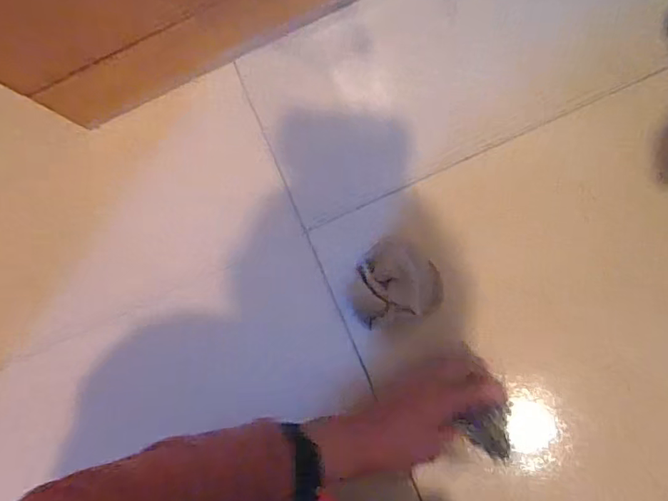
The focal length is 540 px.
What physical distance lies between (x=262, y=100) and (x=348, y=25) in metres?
0.123

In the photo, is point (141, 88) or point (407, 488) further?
point (141, 88)

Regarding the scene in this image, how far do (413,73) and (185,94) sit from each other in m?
0.258

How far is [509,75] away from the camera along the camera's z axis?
0.604 metres

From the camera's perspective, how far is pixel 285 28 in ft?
1.945

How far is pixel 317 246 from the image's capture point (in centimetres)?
58.9

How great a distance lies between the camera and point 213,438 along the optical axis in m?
0.398

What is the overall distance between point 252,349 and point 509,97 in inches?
16.00

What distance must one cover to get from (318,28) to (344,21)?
0.028m

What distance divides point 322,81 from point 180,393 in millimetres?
372

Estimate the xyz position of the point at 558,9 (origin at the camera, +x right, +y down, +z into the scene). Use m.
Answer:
(0.251, -0.268, 0.590)

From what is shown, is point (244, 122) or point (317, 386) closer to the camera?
point (317, 386)

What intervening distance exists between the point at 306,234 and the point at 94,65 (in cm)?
25.4

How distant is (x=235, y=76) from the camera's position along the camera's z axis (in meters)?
0.622

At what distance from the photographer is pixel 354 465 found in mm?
543

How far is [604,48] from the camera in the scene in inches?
22.57

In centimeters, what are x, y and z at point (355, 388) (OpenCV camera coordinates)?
(2.3, 14.5, 55.4)

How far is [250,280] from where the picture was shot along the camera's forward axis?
1.982 ft

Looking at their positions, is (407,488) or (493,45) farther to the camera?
(493,45)

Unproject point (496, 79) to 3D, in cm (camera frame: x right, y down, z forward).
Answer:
(18.6, -19.4, 60.7)

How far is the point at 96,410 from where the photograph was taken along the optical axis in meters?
0.582
